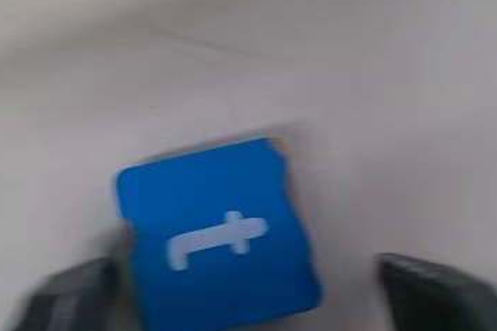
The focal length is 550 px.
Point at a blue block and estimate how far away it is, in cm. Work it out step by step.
Pixel: (222, 250)
Edges: (196, 153), (236, 326)
Apparent size = √((236 − 196)² + (326 − 153)²) = 178 px
Physical size ≈ 3.2 cm
Distance = focal length × physical size ÷ apparent size = 550 × 3.2 ÷ 178 = 9.9 cm
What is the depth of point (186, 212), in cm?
10.1
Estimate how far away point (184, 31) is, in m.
0.11
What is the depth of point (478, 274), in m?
0.10
